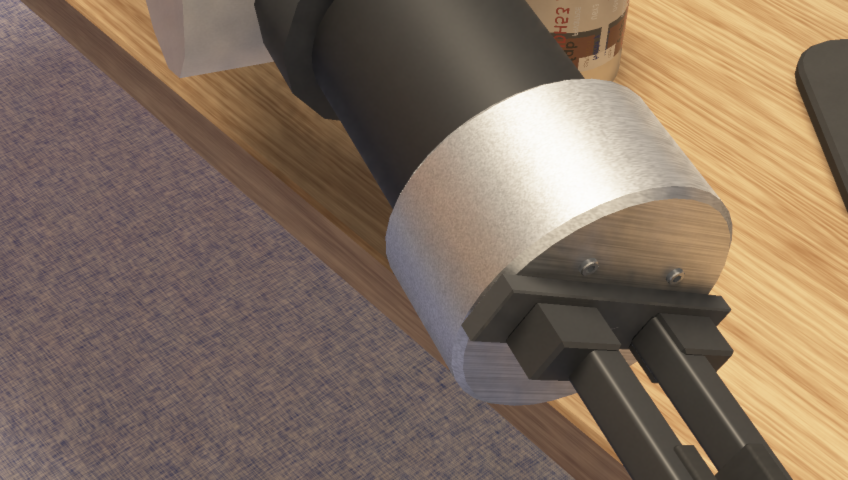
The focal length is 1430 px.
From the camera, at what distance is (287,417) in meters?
1.538

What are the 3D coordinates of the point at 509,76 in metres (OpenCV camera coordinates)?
(0.022, -0.042, 0.369)

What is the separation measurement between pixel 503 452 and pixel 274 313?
1.068ft

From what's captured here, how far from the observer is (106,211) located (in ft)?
5.821

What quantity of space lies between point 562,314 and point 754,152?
11.36 inches

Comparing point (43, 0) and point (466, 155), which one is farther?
point (43, 0)

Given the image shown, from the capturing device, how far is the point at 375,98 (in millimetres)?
385

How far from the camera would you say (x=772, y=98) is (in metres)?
0.627

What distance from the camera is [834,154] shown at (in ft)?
1.919

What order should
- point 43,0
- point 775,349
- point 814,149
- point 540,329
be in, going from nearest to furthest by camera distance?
point 540,329 < point 775,349 < point 814,149 < point 43,0

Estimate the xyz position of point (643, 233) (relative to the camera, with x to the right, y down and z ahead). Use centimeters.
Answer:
(5.3, -0.2, 34.5)

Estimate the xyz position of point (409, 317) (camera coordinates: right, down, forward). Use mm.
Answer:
(-6, 30, 545)

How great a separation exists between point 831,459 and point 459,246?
7.82 inches

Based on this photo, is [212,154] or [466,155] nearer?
[466,155]

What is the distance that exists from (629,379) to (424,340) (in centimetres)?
21.6

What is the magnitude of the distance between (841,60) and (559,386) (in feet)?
1.026

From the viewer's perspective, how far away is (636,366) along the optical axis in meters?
0.506

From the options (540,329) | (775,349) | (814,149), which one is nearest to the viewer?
(540,329)

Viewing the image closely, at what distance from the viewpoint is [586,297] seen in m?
0.344

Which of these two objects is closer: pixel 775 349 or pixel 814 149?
pixel 775 349

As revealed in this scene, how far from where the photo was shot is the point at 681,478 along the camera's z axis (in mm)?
314

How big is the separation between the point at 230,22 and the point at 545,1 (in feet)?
0.636

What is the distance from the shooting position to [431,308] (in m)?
0.356
